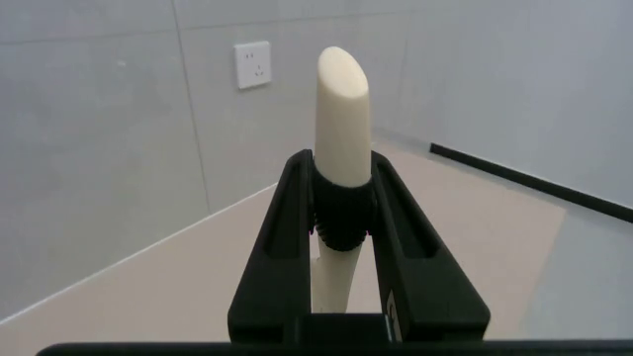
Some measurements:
The depth of the spot at column 345, row 188 is 9.1 centimeters.
The depth of the spot at column 387, row 191 is 9.8 centimeters.
The depth of the spot at column 401, row 274 is 7.0 centimeters.
The depth of the spot at column 351, row 199 is 9.1 centimeters.
The depth of the spot at column 290, row 238 is 8.2 centimeters.
The depth of the spot at column 335, row 268 is 11.6 centimeters.
